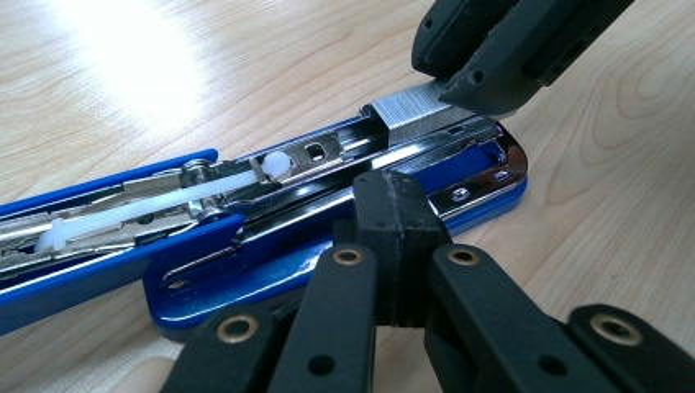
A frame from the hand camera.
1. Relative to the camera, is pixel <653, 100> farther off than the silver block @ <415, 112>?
Yep
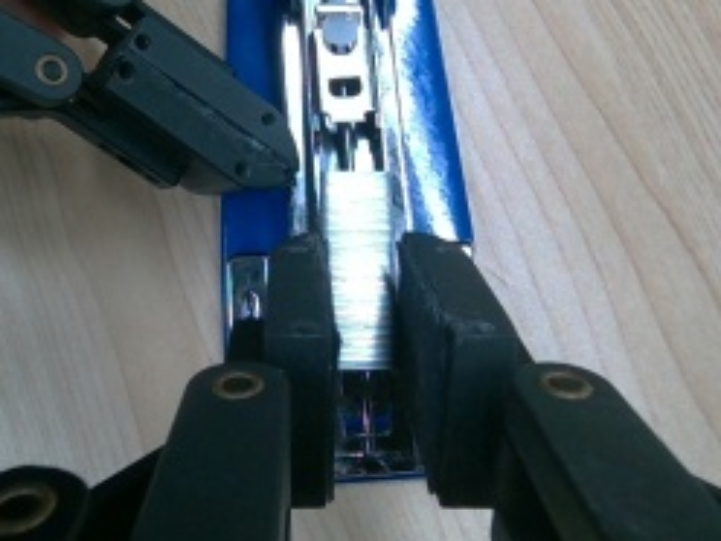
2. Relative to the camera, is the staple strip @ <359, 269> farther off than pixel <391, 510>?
Nope
